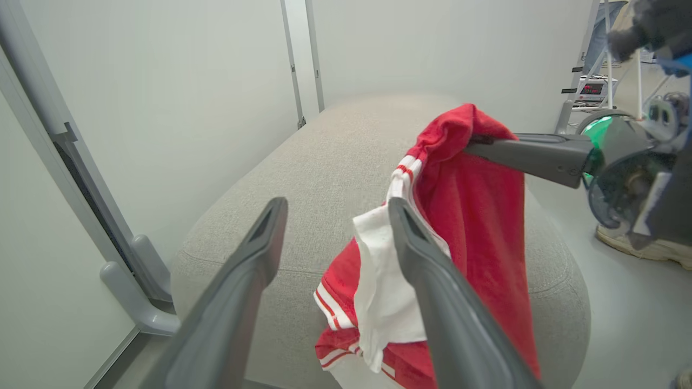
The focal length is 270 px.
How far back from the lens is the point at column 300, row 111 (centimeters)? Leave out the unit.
149.0
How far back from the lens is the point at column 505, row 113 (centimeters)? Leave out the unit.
127.7
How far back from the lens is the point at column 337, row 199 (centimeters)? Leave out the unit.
38.8
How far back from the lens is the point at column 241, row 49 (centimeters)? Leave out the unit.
94.1
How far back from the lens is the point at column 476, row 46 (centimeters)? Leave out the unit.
115.5
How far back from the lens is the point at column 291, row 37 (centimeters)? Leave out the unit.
133.0
